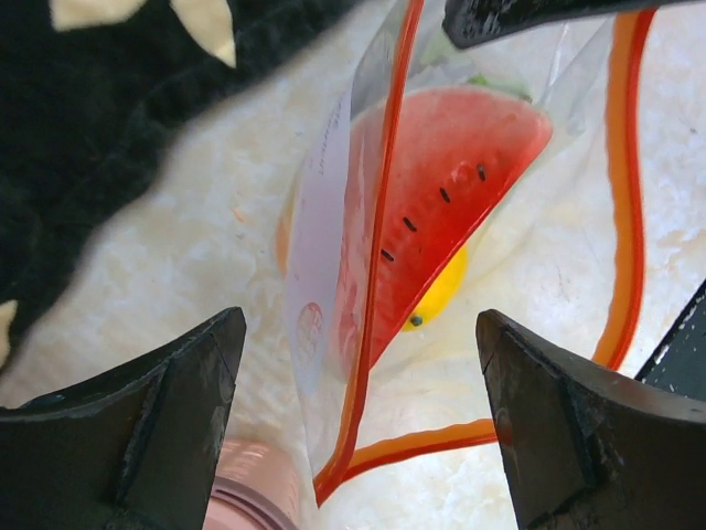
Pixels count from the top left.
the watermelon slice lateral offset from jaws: right: 4 cm
